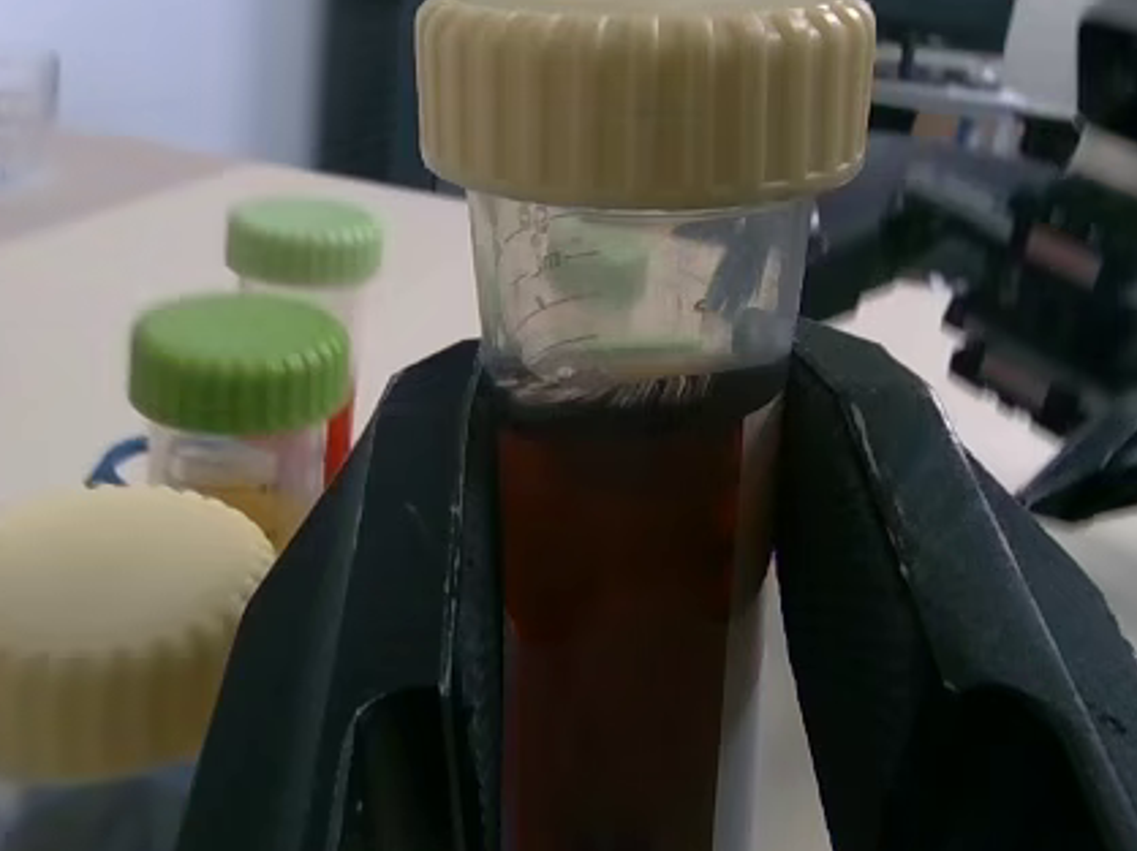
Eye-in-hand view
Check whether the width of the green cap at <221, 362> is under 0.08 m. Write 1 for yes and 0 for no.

1

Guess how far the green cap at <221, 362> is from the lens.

Roughly 17.1 cm

